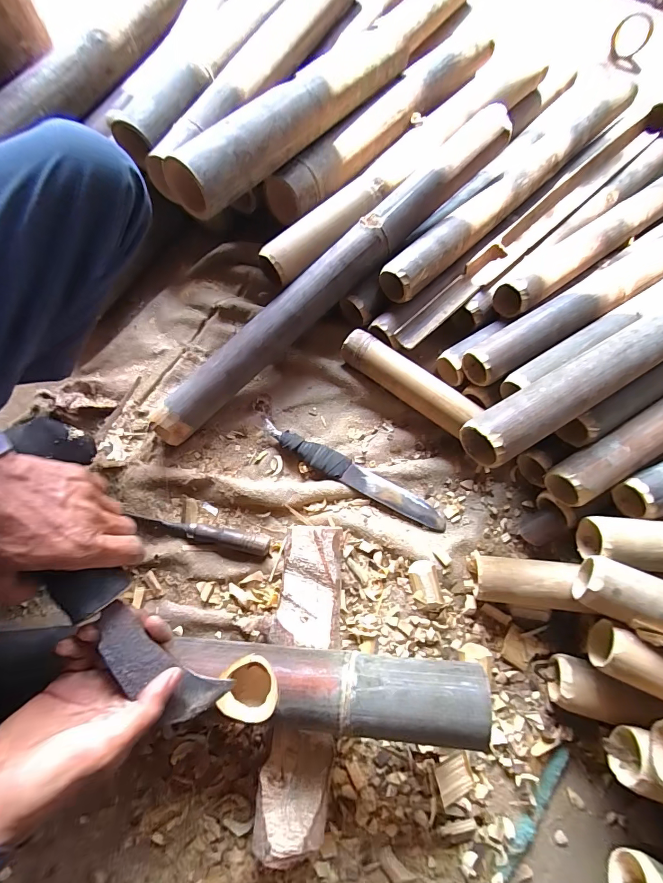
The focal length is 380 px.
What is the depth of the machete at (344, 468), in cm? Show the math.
Edge pixels: (263, 429), (445, 523)
True size ≈ 28.9 cm
Apparent size = √((445 − 263)² + (523 − 429)²) = 205 px
Depth = focal length × true size / apparent size = 380 × 28.9 / 205 = 53.6 cm
